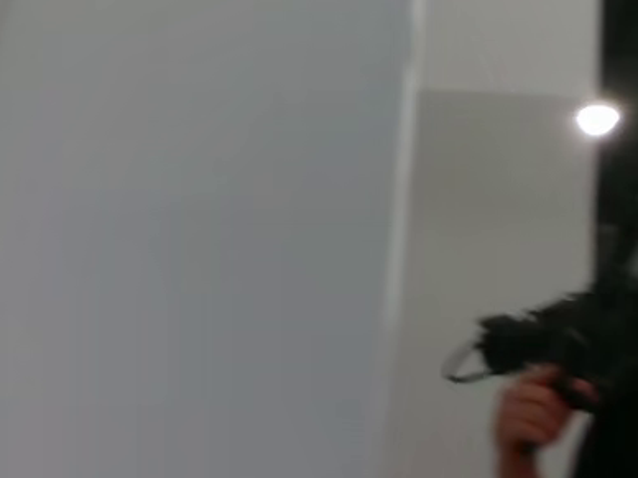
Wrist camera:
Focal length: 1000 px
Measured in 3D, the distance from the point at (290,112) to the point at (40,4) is 26 cm.
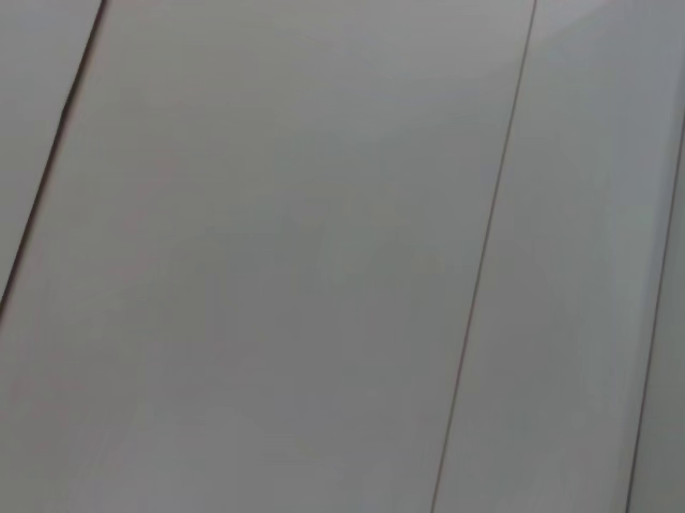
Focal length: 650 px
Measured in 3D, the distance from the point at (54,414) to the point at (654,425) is 73 cm.
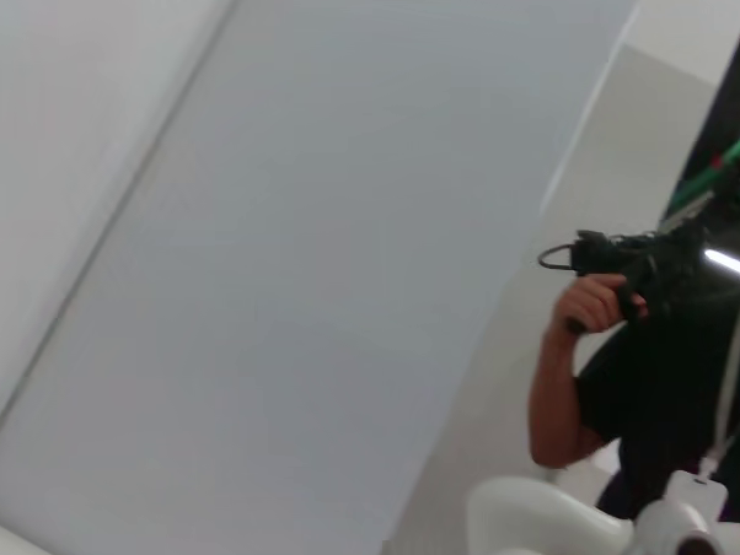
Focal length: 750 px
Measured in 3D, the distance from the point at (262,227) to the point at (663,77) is 101 cm.
